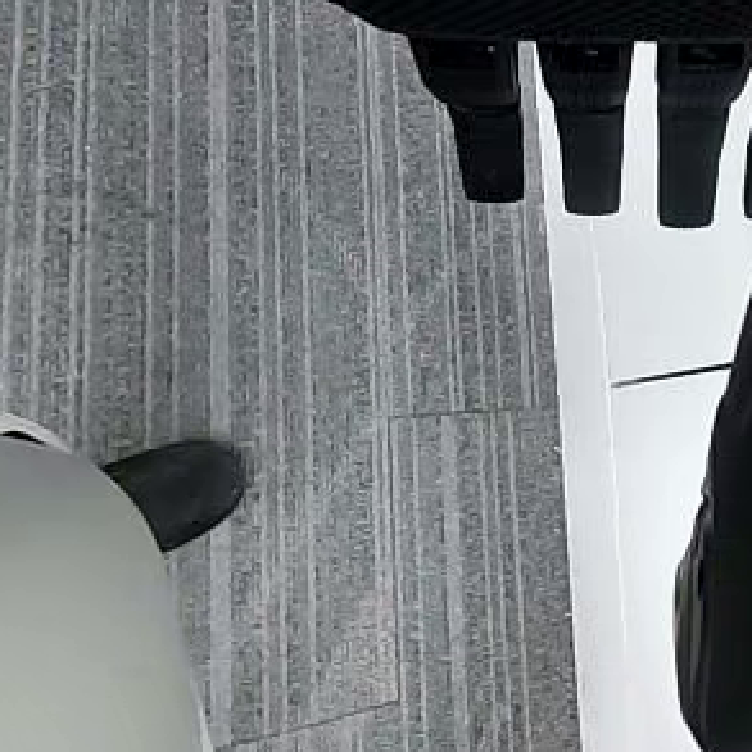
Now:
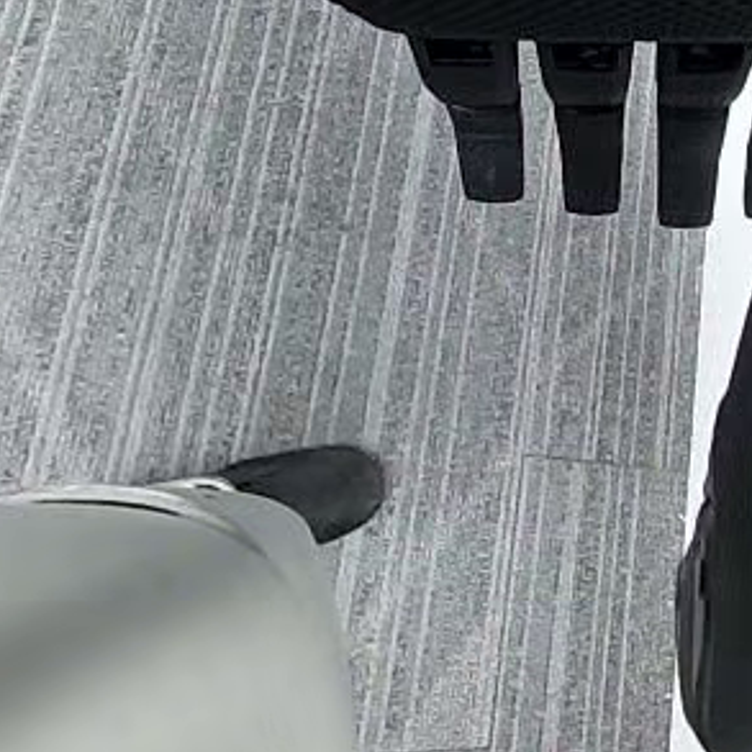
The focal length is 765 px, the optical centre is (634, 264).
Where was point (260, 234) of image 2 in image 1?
[51, 234]
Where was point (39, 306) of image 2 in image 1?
out of view
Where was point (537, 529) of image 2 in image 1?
[415, 487]
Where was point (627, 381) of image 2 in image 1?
[484, 329]
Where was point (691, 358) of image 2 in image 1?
[545, 297]
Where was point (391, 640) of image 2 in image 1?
[280, 621]
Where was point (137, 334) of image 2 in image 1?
out of view
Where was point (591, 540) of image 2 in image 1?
[471, 487]
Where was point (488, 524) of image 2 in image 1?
[363, 491]
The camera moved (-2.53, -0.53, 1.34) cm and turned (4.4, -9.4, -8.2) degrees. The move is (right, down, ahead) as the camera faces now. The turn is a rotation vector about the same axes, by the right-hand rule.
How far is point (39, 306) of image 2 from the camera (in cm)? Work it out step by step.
In image 1: out of view, so can't triangulate
Depth ≈ 51.6 cm
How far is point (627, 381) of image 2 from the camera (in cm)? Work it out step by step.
In image 1: (484, 329)
Lens distortion: small
Corrected for the turn = (484, 329) rotated by (-4.4, 9.4, 8.2) degrees = (599, 374)
Parallax in x = 599 - 627 = -28 px
Pixels from centre = 599 - 634 = -35 px
Depth = (focal length × move right - pixels from centre × move ahead) / parallax = (765 × (-2.53) - (-35) × 1.34) / (-28) = (-1935.45 - (-46.9)) / (-28) = -1888.55 / (-28) = 67.4 cm
